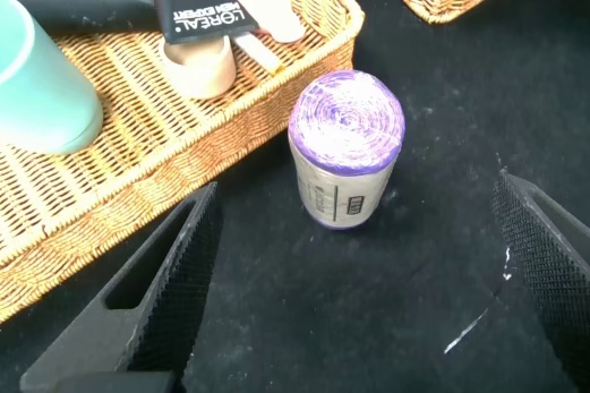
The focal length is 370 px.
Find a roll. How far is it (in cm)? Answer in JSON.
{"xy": [347, 130], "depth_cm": 19.6}
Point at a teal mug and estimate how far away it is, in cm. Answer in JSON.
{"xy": [36, 105], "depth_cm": 23.7}
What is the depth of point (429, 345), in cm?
26.9
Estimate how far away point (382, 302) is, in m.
0.278
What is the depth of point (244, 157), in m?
0.314
